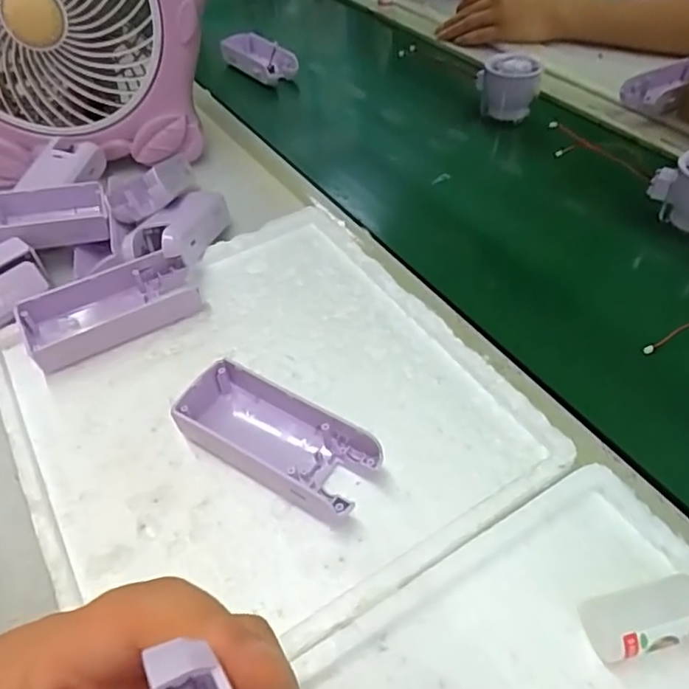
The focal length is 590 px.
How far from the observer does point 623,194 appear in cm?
51.6

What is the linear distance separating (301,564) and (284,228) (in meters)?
0.257

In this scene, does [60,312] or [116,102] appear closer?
[60,312]

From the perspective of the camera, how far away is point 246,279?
420mm

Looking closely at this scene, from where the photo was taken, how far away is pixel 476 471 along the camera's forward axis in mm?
312

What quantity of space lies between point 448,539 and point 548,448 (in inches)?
3.12

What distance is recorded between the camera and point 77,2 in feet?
1.518

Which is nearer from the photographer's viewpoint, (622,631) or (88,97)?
(622,631)

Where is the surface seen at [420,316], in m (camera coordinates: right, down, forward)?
(0.049, -0.018, 0.380)

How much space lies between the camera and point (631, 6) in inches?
25.31

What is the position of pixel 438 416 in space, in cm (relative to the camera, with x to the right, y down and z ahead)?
(5.4, 4.1, 33.6)

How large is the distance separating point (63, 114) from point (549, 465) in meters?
0.496

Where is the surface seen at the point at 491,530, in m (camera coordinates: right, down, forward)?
(0.069, 0.088, 0.277)

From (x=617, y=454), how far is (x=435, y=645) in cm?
15.4

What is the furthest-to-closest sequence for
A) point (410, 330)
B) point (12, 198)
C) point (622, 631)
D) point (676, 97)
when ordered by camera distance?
point (676, 97) > point (12, 198) > point (410, 330) > point (622, 631)

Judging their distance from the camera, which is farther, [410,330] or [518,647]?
[410,330]

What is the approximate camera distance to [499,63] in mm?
591

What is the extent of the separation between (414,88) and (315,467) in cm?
50.2

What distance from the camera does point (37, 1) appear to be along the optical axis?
0.445 metres

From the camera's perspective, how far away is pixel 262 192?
509 millimetres

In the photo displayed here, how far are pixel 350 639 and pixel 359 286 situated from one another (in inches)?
8.92

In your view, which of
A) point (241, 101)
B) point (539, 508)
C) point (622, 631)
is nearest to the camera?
point (622, 631)

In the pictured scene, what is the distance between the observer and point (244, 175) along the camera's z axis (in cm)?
52.7
